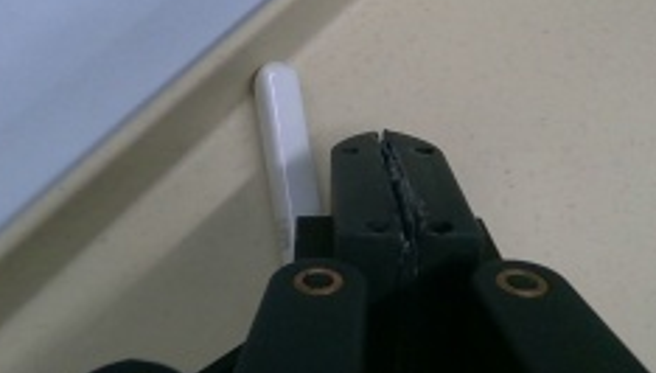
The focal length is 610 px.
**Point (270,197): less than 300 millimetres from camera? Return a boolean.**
True

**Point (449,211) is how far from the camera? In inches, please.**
3.1 inches.

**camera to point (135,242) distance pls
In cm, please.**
Estimated at 11.0 centimetres.

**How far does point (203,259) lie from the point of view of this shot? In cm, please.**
Around 11.1 centimetres.

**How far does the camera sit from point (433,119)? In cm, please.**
12.7 centimetres.

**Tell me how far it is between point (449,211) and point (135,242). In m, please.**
Straight line: 0.059 metres.

